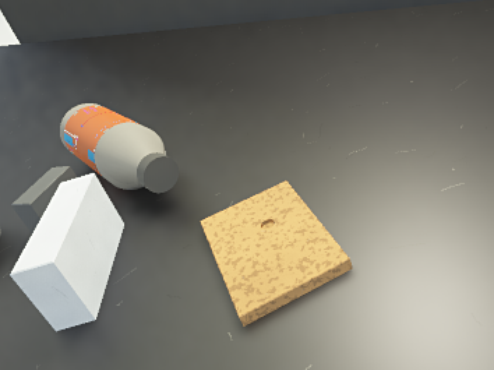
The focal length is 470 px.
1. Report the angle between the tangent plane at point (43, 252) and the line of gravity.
90 degrees
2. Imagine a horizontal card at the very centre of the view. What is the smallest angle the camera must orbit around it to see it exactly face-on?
58 degrees
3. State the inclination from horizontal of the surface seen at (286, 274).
0 degrees
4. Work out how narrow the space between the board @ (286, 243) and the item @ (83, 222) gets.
0.068 m
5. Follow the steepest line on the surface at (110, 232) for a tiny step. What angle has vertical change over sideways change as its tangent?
90 degrees
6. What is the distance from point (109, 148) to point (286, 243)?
0.183 m
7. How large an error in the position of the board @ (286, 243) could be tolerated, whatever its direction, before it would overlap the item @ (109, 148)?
0.053 m
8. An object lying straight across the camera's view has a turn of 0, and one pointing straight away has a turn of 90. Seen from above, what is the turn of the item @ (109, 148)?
53 degrees
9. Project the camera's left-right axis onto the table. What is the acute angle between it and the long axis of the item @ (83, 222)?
88 degrees
